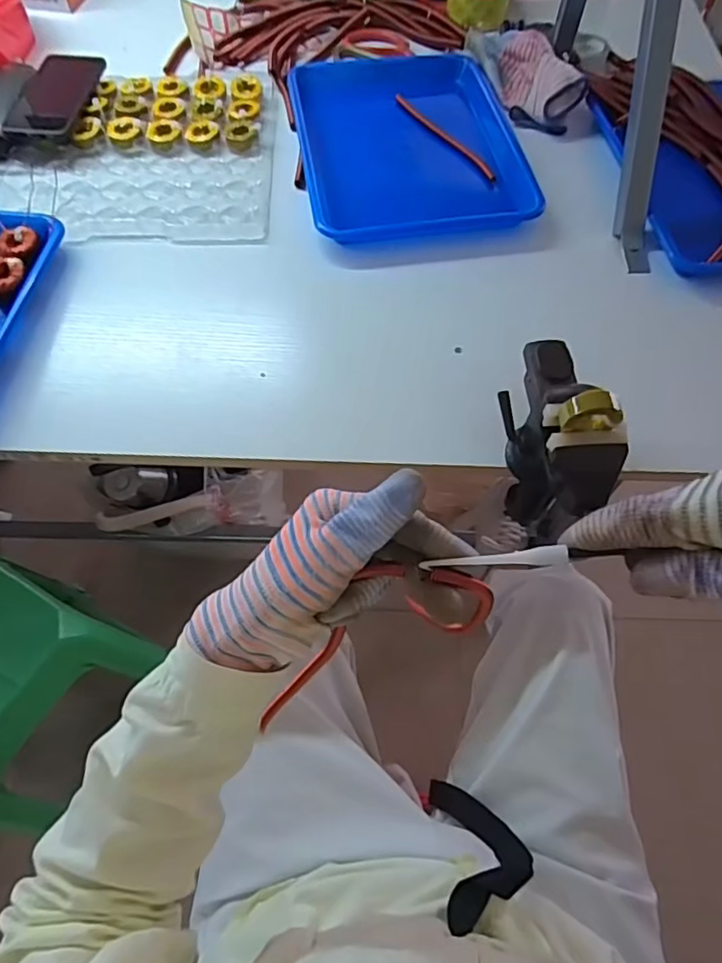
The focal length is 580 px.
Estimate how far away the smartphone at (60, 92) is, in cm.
69.2
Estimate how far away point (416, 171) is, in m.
0.68
